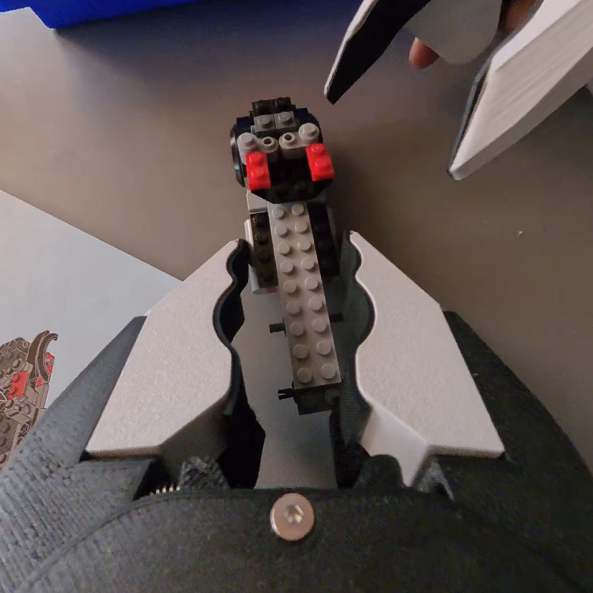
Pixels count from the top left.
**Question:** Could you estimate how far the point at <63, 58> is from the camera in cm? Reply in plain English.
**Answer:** The point at <63, 58> has a depth from the camera of 18.2 cm.

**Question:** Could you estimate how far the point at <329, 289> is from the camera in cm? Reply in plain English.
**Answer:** The point at <329, 289> has a depth from the camera of 15.5 cm.

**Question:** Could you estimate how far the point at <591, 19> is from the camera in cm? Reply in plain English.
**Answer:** The point at <591, 19> has a depth from the camera of 7.4 cm.

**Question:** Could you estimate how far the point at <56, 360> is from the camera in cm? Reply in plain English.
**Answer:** The point at <56, 360> has a depth from the camera of 14.9 cm.

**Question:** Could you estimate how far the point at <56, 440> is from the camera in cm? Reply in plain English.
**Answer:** The point at <56, 440> has a depth from the camera of 6.5 cm.

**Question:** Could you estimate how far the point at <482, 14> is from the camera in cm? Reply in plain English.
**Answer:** The point at <482, 14> has a depth from the camera of 14.0 cm.

